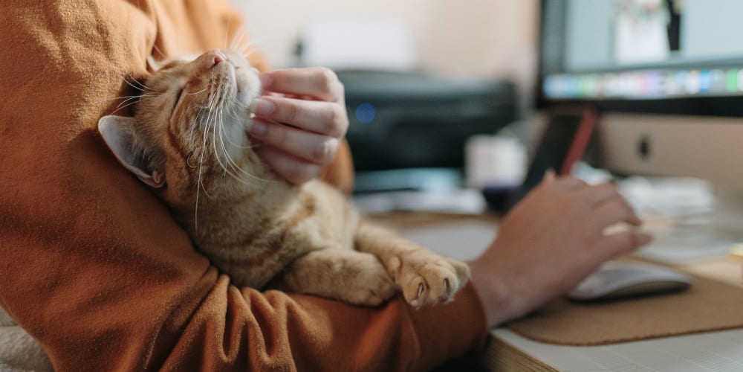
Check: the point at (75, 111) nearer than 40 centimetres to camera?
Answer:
No.
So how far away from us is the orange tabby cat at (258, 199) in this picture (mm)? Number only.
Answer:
656
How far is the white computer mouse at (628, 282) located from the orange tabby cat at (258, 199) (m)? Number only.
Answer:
0.315
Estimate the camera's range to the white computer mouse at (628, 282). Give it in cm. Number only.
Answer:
64.8
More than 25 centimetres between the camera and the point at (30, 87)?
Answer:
Yes.
